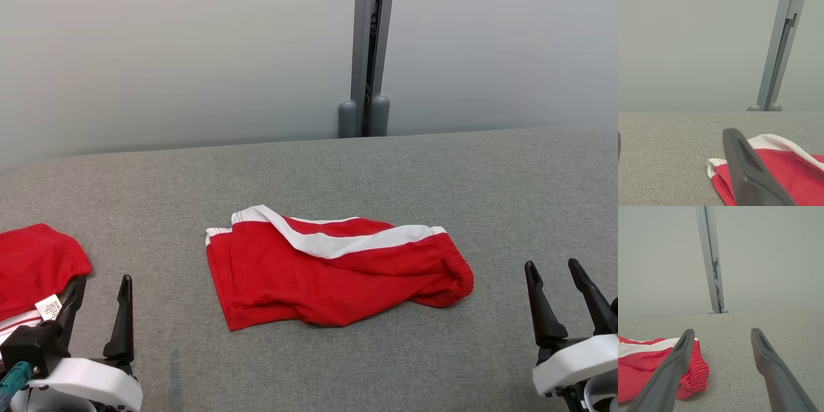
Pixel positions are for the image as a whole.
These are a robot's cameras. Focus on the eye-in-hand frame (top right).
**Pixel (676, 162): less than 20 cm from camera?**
No

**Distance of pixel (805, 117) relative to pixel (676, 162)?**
27.5 cm

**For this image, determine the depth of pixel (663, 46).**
67.5 cm

